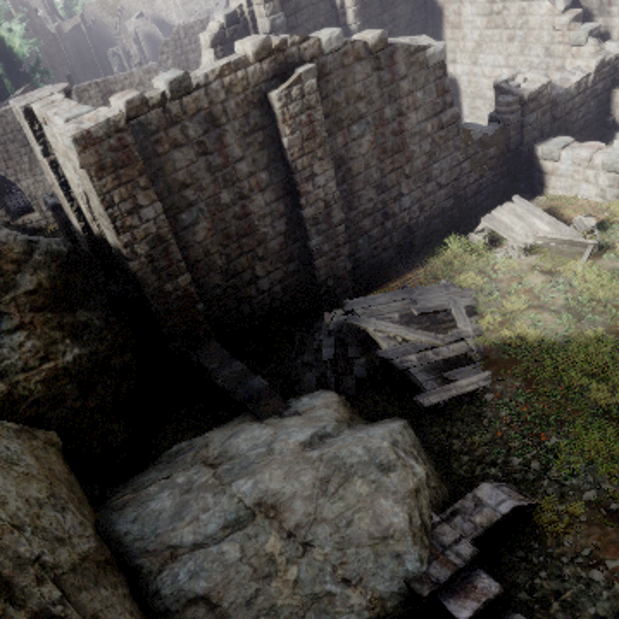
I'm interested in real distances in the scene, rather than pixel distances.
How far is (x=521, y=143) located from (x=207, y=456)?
16197 millimetres

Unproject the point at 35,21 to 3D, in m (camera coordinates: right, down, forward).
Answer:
(-35.43, -36.06, 77.70)

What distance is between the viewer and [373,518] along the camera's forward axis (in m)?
9.04

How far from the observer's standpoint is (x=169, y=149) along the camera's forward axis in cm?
1399

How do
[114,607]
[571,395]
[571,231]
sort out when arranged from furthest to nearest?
[571,231] > [571,395] > [114,607]

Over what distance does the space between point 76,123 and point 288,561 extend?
411 inches

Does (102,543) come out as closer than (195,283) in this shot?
Yes

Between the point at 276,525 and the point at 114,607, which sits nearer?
the point at 114,607

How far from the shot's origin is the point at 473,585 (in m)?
8.26

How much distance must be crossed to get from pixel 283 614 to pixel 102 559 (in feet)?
10.6

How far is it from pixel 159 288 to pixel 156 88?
4.63 metres

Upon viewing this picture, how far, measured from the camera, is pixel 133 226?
13.7m

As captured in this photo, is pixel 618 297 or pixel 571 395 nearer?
pixel 571 395

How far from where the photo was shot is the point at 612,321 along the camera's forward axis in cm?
1421

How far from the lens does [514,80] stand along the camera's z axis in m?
21.2

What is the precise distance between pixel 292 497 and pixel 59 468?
14.8ft

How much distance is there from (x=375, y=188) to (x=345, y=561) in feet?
40.6

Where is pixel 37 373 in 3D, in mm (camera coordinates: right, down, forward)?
(-5816, 1406, 11546)

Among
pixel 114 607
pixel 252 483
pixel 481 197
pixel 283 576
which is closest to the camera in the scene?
pixel 114 607

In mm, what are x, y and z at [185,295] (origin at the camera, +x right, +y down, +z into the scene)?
(-3387, -273, 15188)

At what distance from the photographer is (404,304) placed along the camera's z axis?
15.5 metres

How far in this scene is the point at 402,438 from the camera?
10.4 meters

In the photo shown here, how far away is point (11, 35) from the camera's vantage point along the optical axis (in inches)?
2047
